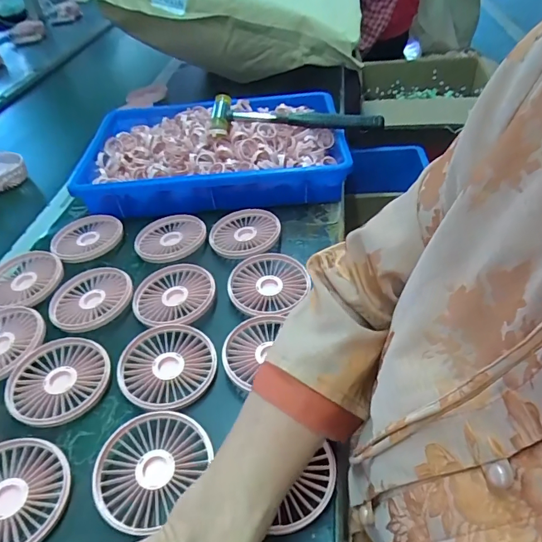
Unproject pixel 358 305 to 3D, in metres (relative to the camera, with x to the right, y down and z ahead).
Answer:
(0.063, 0.025, 0.306)

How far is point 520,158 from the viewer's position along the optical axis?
0.204 metres

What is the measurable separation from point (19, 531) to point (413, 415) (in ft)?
0.956

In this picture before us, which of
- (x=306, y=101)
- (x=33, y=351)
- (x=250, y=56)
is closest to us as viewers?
(x=33, y=351)

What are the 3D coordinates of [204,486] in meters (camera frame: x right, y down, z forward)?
(-0.039, 0.126, 0.249)

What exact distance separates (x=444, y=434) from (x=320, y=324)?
0.109 m

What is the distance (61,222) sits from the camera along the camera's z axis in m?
0.595

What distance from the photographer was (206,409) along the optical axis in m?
0.378

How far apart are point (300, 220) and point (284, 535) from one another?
367mm

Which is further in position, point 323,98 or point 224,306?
point 323,98

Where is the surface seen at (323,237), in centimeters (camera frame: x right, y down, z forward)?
(6.6, -4.2, 53.9)

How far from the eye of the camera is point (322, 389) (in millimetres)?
281

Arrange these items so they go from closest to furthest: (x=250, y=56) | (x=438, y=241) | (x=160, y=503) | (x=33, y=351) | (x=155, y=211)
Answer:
(x=438, y=241) < (x=160, y=503) < (x=33, y=351) < (x=155, y=211) < (x=250, y=56)

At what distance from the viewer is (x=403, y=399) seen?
0.235 m

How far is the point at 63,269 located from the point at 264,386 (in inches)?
13.10

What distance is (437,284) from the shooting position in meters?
0.233

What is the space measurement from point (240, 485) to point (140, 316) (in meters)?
0.247

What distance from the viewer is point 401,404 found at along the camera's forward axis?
0.234 m

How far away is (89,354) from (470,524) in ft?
1.142

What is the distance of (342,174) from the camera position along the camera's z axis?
0.554 m

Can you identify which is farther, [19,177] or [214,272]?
[19,177]

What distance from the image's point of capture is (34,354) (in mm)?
410

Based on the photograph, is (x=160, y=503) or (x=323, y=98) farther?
(x=323, y=98)
